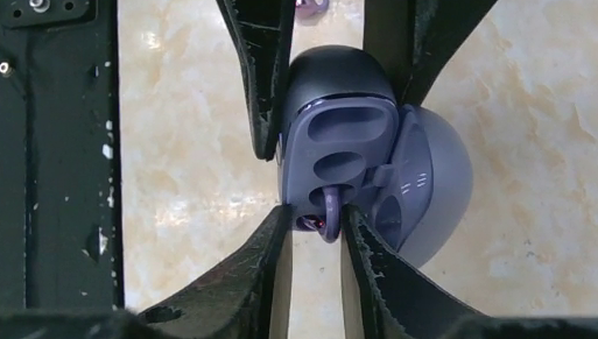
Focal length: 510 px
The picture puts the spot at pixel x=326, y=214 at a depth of 13.9 cm.
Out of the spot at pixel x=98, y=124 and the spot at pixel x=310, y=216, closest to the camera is the spot at pixel x=310, y=216.
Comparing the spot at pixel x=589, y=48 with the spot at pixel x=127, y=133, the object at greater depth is the spot at pixel x=127, y=133.
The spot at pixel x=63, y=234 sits 35.7 cm from the camera.
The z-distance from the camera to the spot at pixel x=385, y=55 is 13.2 cm.
